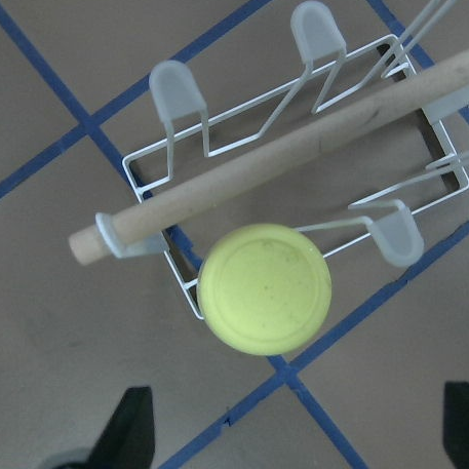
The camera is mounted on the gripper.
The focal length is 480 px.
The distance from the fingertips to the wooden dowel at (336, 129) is 10 cm.
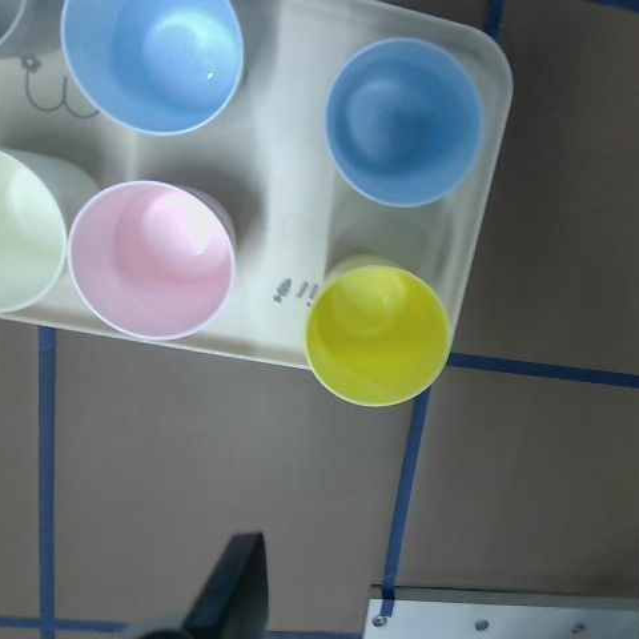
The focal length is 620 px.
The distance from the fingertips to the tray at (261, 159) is 27 cm.
